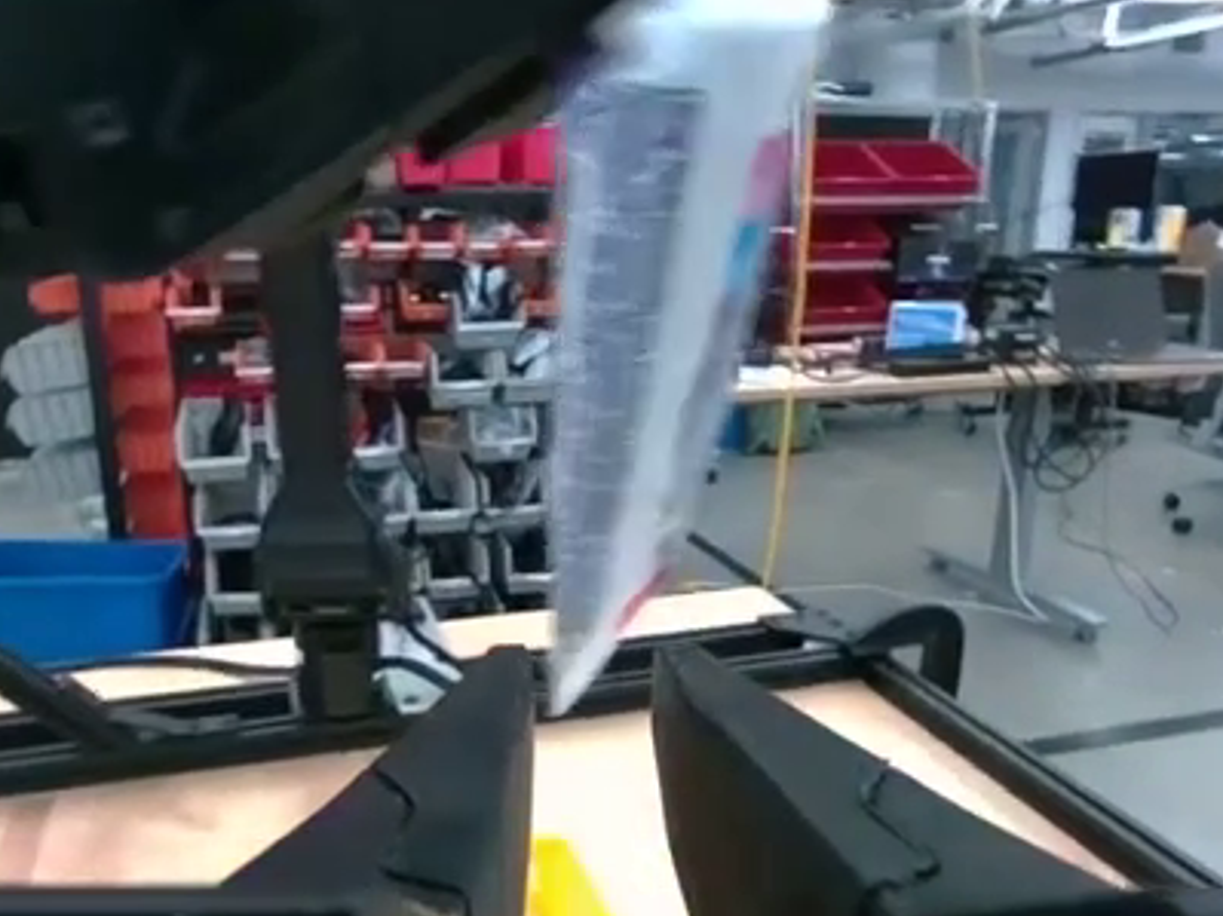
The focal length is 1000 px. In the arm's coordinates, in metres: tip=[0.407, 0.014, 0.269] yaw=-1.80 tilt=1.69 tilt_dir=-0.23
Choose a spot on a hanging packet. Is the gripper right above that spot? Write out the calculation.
Hanging packet: at (666, 295)
Spot straight below the gripper: (587, 681)
Gap right in the picture ≈ 0.008 m
Gap up in the picture ≈ 0.000 m
Picture right, in the arm's axes = (cos(yaw), sin(yaw)) = (cos(-1.80), sin(-1.80)) = (-0.227, -0.974)
Picture up, in the arm's axes = (-sin(yaw), cos(yaw)) = (0.974, -0.227)
Move = gap right × picture right + gap up × picture up = 0.008 × (-0.227, -0.974) + 0.000 × (0.974, -0.227) = (-0.002, -0.008) m
New position = tip + move = (0.407, 0.014) + (-0.002, -0.008) = (0.405, 0.006) m
Length of the move = √((-0.002)² + (-0.008)²) = 0.008 m
Lined up (within 0.02 m)? 0.008 < 0.02, so yes
